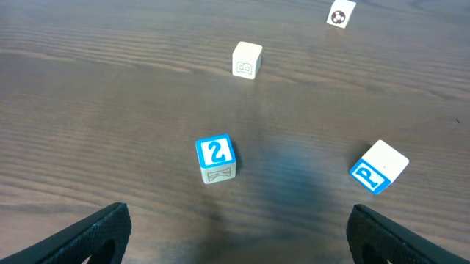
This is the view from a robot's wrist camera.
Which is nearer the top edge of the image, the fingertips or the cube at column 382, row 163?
The cube at column 382, row 163 is closer to the top edge than the fingertips.

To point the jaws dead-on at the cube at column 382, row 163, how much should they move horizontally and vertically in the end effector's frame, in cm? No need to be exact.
Move the gripper 12 cm right and 4 cm down.

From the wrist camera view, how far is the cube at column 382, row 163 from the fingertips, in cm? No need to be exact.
16 cm from the fingertips.

